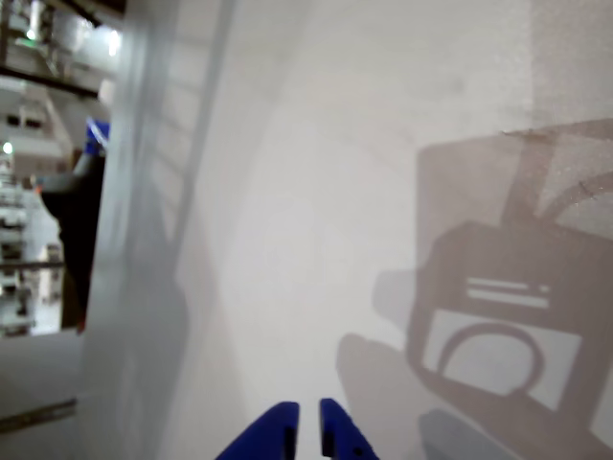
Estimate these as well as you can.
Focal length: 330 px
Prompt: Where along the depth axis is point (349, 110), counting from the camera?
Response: Its depth is about 11.3 centimetres.

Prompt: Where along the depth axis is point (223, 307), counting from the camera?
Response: Its depth is about 18.0 centimetres.

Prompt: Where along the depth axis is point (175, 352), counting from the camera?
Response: Its depth is about 23.1 centimetres.

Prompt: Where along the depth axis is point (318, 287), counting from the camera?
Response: Its depth is about 12.7 centimetres.

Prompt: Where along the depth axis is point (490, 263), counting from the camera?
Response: Its depth is about 8.3 centimetres.

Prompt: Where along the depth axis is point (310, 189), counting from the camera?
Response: Its depth is about 12.8 centimetres.

